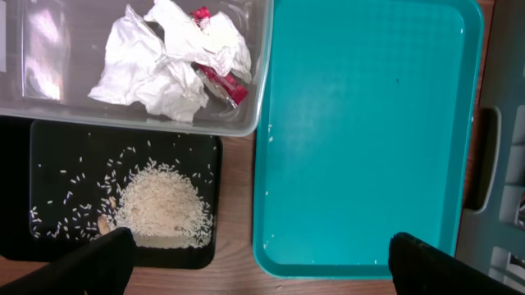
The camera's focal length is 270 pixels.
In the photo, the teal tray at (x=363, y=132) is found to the right of the gripper.
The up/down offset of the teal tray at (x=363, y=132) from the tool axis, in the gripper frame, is 3.0 in down.
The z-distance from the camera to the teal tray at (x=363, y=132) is 15.0 in.
